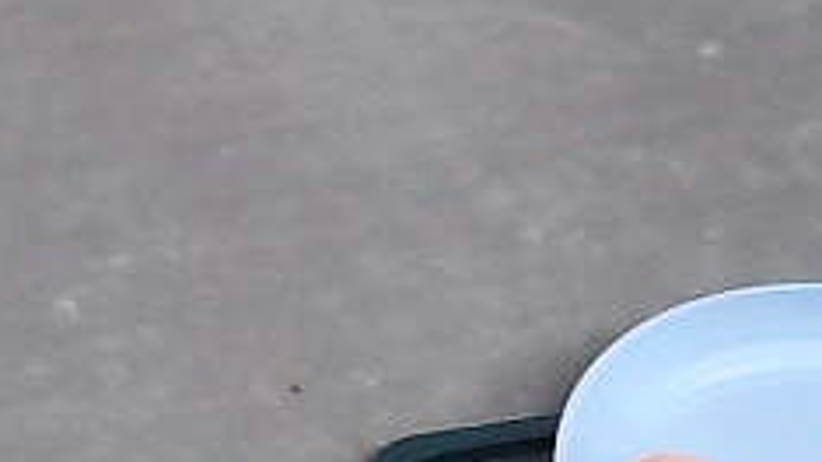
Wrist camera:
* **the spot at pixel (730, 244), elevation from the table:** 0.0 cm
